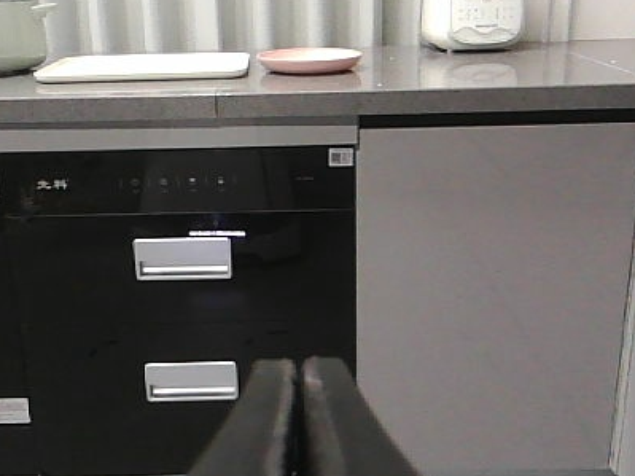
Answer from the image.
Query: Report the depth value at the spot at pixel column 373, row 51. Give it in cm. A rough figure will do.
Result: 173
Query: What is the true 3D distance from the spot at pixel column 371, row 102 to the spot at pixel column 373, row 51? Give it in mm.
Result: 524
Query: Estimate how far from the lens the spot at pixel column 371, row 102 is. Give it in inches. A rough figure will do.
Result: 49
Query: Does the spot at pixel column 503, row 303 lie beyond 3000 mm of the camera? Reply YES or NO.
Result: NO
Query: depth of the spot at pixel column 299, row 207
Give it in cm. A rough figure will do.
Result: 132
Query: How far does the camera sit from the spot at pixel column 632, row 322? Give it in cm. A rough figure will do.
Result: 138
